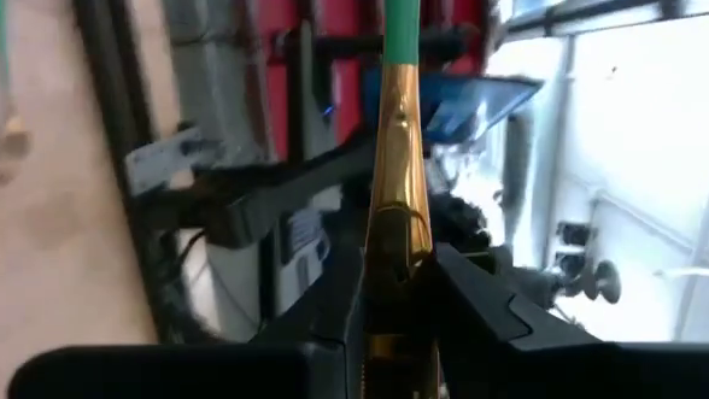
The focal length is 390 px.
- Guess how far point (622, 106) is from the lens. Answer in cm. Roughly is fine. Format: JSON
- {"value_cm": 351}
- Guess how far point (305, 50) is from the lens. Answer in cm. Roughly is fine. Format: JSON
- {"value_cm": 92}
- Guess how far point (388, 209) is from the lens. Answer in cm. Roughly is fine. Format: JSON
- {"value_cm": 9}
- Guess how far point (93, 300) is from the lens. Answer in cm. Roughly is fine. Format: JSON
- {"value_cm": 42}
